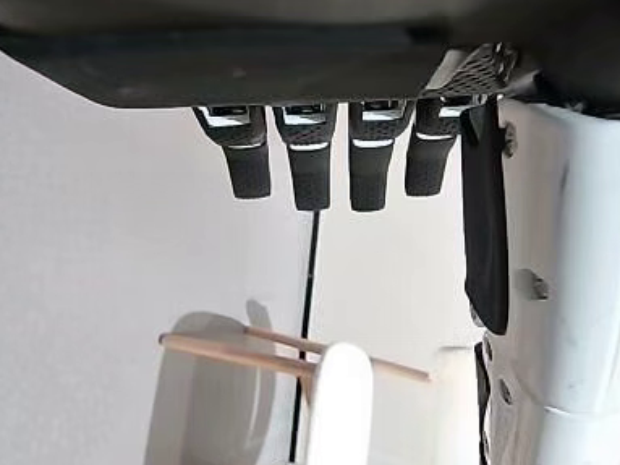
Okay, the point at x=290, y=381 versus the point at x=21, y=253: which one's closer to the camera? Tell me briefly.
Closer: the point at x=21, y=253
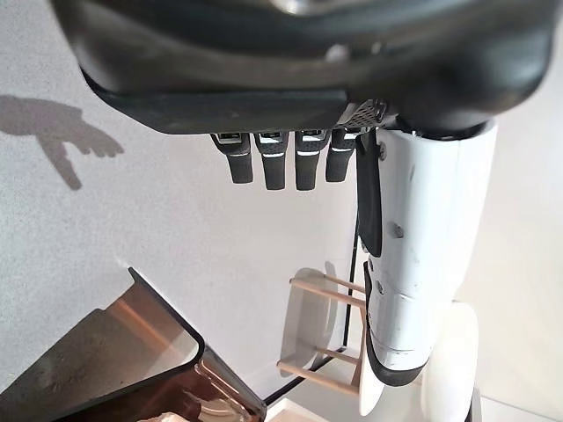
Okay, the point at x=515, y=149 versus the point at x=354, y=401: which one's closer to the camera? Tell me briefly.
Closer: the point at x=354, y=401
